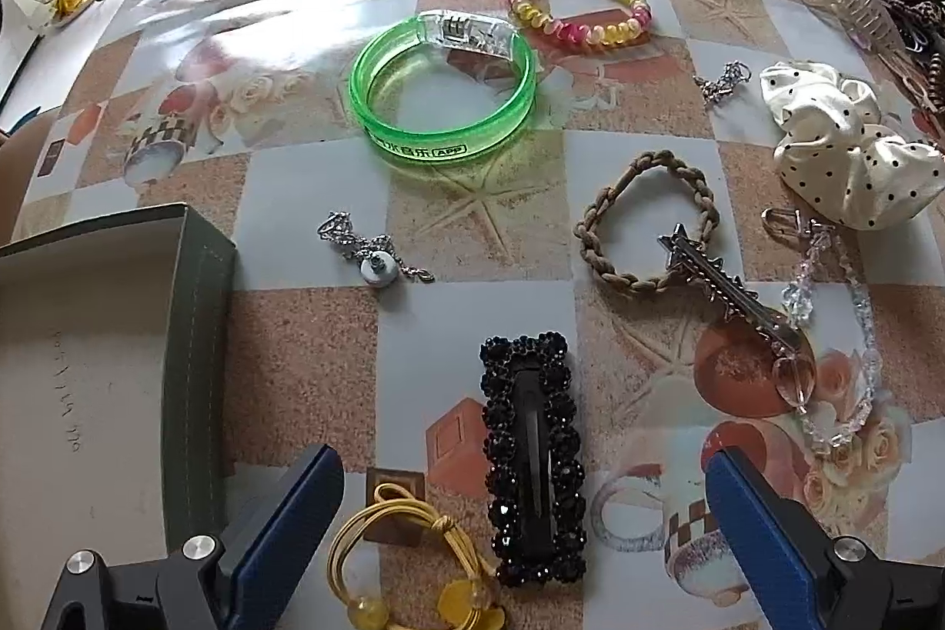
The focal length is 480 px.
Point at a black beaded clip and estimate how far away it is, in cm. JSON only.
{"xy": [535, 476], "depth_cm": 13.7}
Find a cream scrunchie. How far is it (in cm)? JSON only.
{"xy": [839, 157], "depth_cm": 14.6}
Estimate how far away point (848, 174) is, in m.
0.147
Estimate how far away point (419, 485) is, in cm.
14.3
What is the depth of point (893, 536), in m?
0.139
